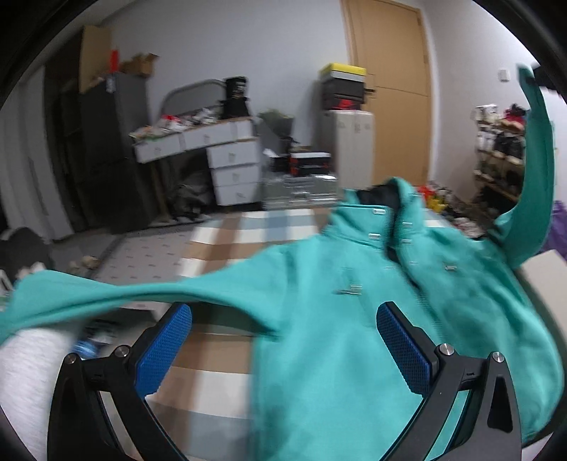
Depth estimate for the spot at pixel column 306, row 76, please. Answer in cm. 142.3 centimeters
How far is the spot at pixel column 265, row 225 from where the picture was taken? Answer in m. 0.548 meters
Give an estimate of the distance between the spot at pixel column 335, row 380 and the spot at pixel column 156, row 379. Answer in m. 0.206 meters
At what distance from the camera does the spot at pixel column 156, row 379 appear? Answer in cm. 6.7 centimeters
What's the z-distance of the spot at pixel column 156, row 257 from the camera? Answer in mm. 1217 millimeters
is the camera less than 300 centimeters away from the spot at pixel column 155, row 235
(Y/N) Y
